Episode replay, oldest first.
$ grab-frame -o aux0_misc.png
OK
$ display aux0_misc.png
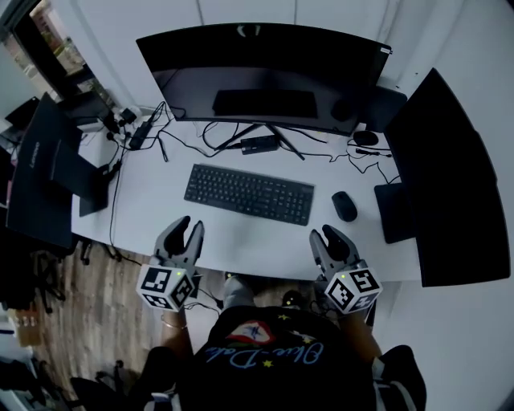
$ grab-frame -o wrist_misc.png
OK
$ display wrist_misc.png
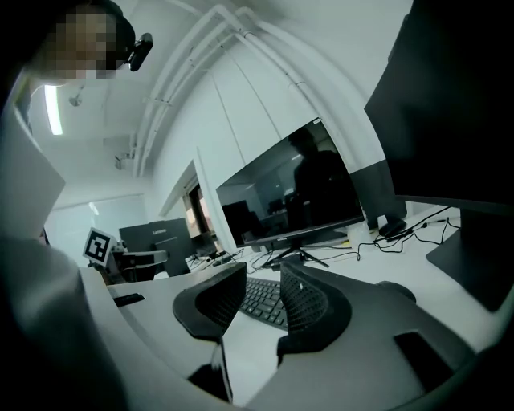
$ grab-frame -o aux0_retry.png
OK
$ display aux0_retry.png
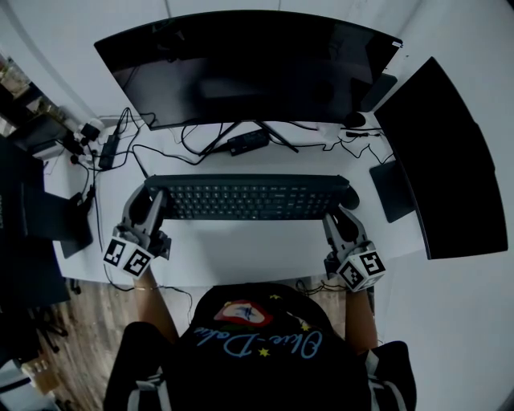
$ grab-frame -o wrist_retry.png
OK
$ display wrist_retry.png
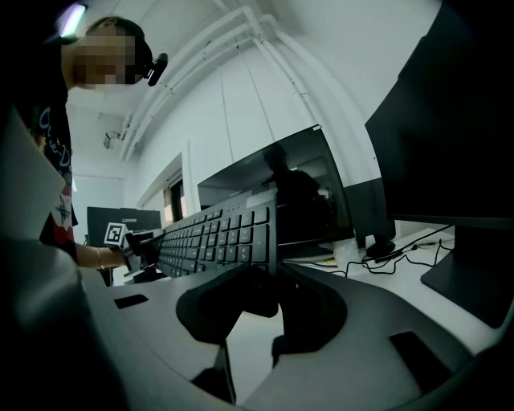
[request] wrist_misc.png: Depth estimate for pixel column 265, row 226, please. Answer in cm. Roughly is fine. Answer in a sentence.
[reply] Pixel column 265, row 226 sits about 53 centimetres away.
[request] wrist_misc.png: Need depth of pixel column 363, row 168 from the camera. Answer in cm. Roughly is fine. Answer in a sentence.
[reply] Its depth is about 36 centimetres.
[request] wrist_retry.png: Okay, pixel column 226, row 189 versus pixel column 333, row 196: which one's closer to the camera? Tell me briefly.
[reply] Pixel column 333, row 196, by the look of it.
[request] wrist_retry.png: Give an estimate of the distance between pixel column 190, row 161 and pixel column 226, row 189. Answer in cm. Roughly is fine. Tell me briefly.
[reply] Around 80 centimetres.
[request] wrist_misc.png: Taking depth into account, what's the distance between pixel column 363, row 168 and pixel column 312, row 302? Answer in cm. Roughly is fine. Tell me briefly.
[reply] Approximately 50 centimetres.
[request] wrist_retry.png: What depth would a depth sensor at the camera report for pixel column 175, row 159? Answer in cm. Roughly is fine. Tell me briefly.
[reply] Approximately 114 centimetres.
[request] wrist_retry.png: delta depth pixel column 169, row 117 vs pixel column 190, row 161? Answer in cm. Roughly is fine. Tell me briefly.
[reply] About 33 centimetres further away.
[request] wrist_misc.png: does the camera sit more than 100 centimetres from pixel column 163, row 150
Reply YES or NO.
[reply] YES
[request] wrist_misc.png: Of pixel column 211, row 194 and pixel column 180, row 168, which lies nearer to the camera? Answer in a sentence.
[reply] Pixel column 211, row 194 is nearer the lens.
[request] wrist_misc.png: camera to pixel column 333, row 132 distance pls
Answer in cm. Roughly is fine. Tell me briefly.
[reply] About 45 centimetres from the camera.
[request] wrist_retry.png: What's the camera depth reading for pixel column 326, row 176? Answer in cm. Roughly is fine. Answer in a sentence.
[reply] It's about 33 centimetres away.
